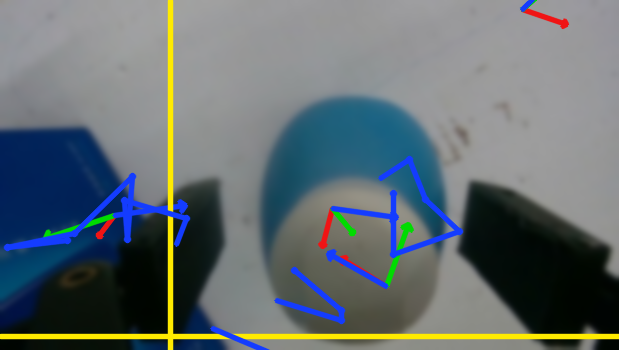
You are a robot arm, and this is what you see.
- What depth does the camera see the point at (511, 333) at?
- 258 mm.
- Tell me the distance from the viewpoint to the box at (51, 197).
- 203 mm.
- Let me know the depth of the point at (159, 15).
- 240 mm.
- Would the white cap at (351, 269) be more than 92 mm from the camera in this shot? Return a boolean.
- False
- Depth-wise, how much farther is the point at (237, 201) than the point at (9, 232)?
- 88 mm.
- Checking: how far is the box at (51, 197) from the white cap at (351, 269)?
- 228 mm.
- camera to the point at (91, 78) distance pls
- 254 mm.
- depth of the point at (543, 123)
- 226 mm.
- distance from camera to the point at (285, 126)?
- 245 mm.
